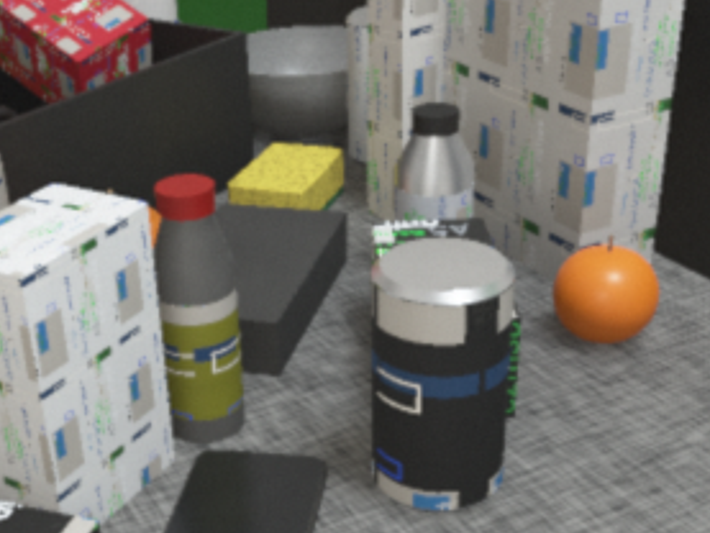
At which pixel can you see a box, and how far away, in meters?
(562, 67), 0.747 meters

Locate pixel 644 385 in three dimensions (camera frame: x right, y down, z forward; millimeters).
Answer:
(164, 69, 685)

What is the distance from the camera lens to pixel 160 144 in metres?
0.888

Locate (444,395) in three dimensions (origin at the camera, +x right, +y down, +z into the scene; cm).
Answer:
(4.1, 6.0, 54.4)

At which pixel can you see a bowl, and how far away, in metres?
(298, 96), 1.019 metres

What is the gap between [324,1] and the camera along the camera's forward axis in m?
1.546

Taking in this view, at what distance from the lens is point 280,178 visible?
34.89 inches

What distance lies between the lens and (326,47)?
1153 millimetres

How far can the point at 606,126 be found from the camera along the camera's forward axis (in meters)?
0.743

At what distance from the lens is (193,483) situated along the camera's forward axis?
587 millimetres

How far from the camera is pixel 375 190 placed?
0.902 m

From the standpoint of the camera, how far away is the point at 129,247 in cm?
54.8
